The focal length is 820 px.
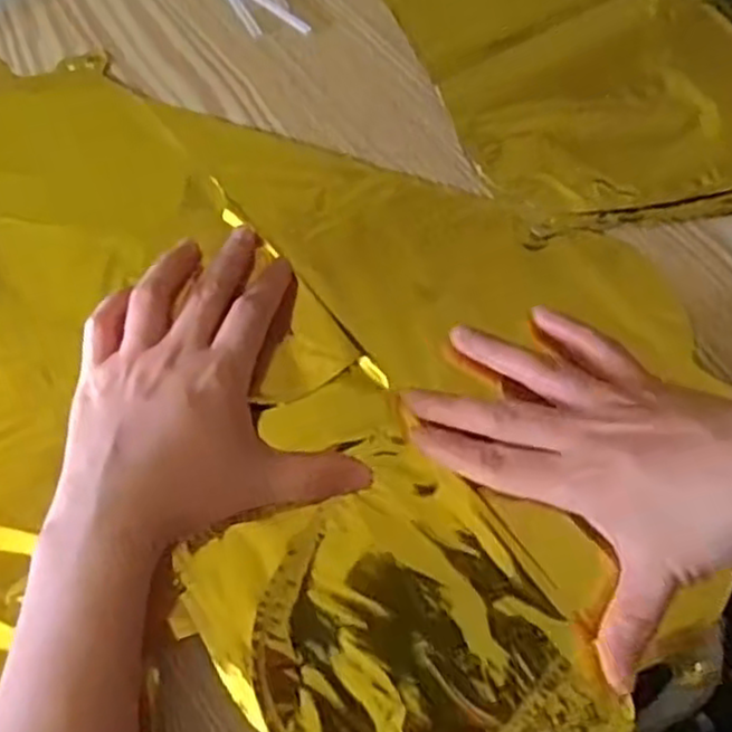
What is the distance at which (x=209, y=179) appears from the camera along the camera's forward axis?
40.5 cm

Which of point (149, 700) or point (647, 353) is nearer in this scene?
point (149, 700)

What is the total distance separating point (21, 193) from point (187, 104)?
97mm

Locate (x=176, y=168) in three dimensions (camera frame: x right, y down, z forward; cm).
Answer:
(-9.7, -10.1, 40.8)

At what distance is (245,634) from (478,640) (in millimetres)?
97

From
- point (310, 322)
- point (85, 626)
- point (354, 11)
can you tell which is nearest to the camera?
point (85, 626)

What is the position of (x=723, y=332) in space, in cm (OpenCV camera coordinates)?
(16.4, -1.6, 39.2)

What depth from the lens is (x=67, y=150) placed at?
41.0 centimetres

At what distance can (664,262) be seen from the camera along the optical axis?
40.1cm

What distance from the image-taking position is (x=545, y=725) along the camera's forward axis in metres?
0.344

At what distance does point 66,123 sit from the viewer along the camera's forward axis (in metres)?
0.415

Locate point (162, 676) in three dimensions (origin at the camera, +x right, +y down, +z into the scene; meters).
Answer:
(-0.085, 0.129, 0.347)

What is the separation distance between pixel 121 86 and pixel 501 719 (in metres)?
0.351

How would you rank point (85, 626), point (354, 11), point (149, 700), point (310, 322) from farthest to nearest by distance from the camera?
1. point (354, 11)
2. point (310, 322)
3. point (149, 700)
4. point (85, 626)

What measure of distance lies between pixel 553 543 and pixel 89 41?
0.347 m

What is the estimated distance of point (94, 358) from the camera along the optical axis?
0.360m

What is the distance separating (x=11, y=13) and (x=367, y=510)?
33.1cm

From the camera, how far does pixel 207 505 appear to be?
0.331 meters

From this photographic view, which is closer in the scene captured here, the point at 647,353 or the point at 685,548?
the point at 685,548

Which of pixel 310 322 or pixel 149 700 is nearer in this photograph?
pixel 149 700

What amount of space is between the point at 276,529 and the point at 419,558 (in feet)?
0.206

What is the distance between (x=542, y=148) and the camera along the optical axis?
0.422 m

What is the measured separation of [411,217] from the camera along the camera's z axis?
40.3 centimetres
